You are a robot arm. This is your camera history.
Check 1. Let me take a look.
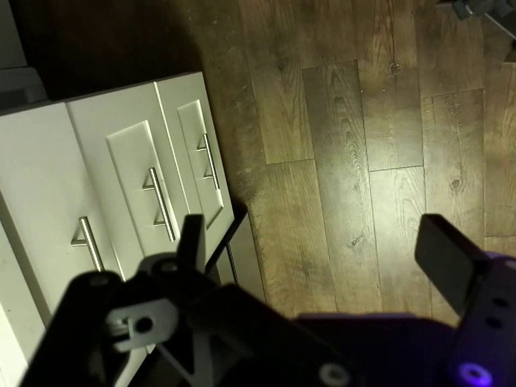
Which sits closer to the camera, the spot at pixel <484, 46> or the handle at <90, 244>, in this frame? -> the handle at <90, 244>
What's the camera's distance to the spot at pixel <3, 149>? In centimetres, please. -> about 44.7 centimeters
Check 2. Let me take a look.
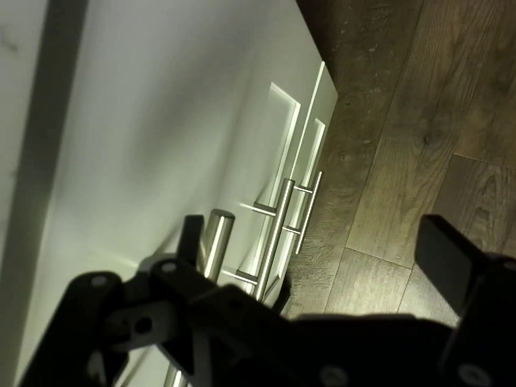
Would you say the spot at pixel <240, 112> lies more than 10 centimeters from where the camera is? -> yes
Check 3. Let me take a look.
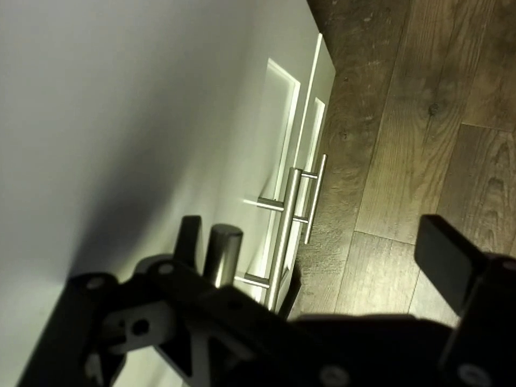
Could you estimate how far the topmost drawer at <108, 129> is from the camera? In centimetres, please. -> about 11.4 centimeters
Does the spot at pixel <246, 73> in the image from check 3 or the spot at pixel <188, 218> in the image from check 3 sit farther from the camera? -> the spot at pixel <246, 73> in the image from check 3
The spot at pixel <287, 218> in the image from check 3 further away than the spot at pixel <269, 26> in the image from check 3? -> yes
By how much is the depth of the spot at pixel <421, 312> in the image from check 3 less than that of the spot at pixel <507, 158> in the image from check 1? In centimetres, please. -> 22.8 centimeters
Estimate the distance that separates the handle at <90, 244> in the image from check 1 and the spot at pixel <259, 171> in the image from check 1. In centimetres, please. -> about 81.7 centimeters
